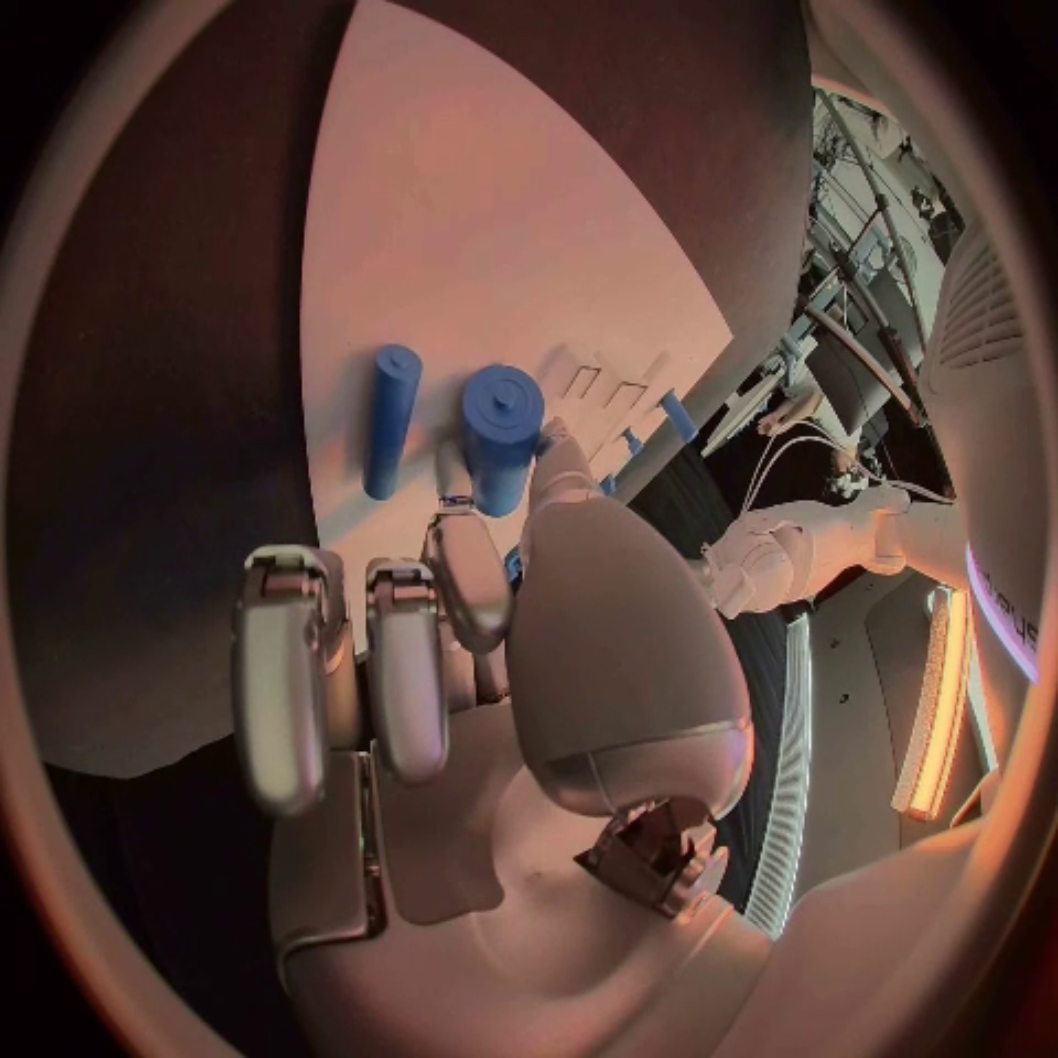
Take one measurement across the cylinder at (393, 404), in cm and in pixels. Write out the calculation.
Real size ≈ 4.8 cm
Edge pixels: (384, 500), (400, 346)
Size in pixels = √((400 - 384)² + (500 - 346)²) = 155 px
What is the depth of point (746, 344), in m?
0.333
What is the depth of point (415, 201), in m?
0.054
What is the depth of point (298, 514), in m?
0.107
